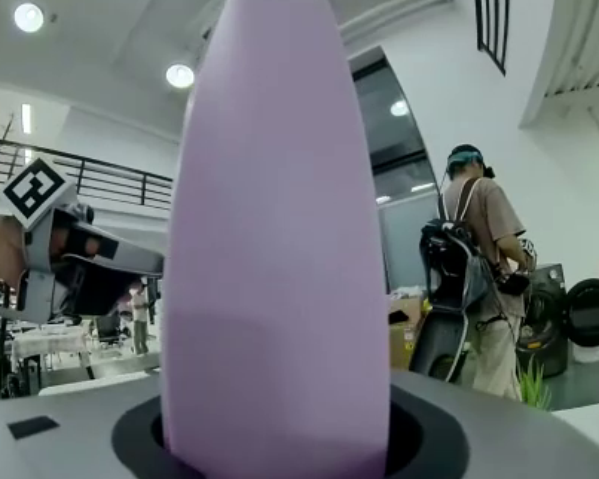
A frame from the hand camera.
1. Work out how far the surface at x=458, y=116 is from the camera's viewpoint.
229.5 centimeters
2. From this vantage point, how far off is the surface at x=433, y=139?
249.5 centimeters
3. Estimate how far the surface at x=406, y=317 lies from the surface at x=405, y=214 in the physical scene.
139.6 centimeters
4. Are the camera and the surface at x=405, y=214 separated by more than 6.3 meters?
No
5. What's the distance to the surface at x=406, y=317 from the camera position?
224.9 centimeters
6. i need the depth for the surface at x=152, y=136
445.2 centimeters
